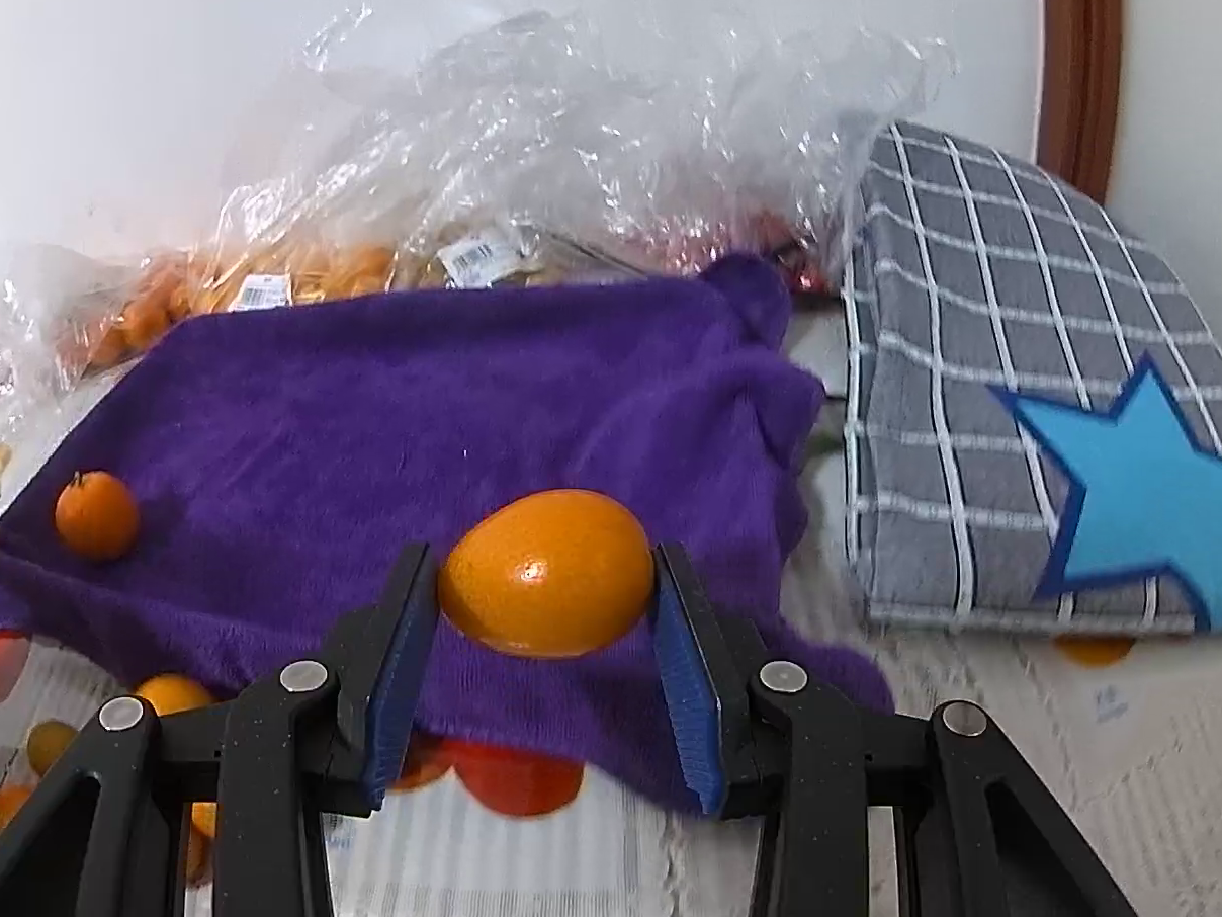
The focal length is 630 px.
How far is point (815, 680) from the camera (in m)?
0.07
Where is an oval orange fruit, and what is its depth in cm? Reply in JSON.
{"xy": [547, 572], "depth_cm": 10.2}
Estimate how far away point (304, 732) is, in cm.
6.8
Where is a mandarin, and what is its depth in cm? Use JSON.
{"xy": [94, 513], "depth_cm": 22.0}
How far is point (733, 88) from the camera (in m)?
0.27
